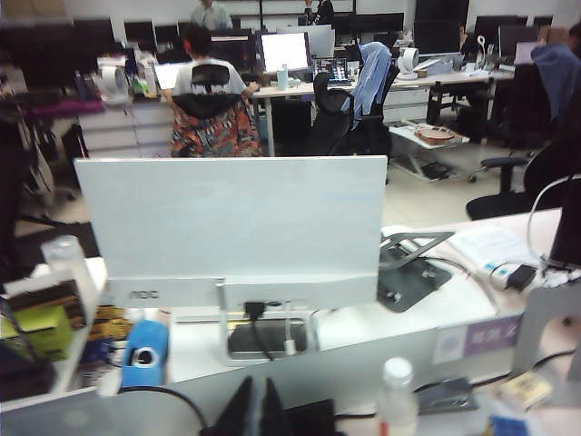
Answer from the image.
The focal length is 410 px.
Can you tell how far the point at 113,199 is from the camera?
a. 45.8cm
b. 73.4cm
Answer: b. 73.4cm
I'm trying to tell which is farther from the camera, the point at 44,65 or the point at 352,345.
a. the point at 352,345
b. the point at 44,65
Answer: b. the point at 44,65
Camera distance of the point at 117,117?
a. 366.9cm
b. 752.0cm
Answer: a. 366.9cm
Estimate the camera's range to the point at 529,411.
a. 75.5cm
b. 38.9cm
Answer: a. 75.5cm
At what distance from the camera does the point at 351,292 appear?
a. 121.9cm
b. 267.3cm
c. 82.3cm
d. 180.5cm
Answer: c. 82.3cm
